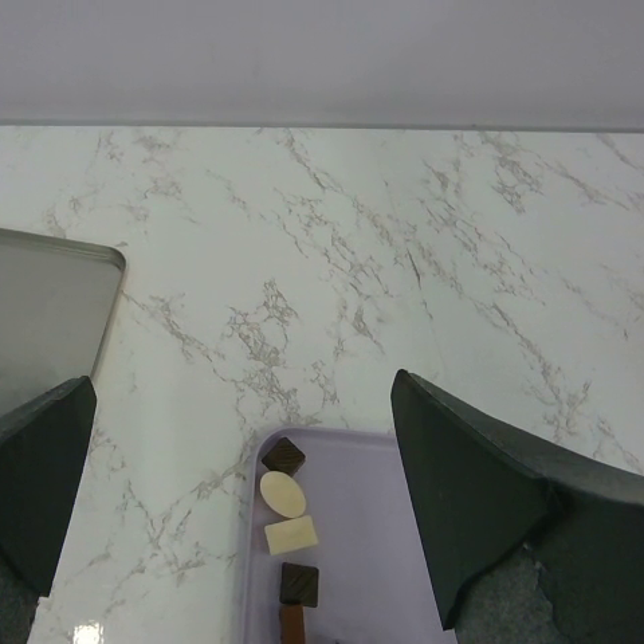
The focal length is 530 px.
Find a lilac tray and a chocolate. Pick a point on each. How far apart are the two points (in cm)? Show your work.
Lilac tray: pixel (377, 600), depth ≈ 38.1 cm
Chocolate: pixel (285, 456), depth ≈ 41.4 cm
Offset across the image ≈ 11.7 cm
Depth offset = 41.4 − 38.1 = 3.3 cm
Straight-line distance = √(offset across the image² + depth offset²) = √(11.7² + 3.3²) = 12.2 cm
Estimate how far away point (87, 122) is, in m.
0.61
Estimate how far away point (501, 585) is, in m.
0.09
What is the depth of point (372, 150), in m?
0.62
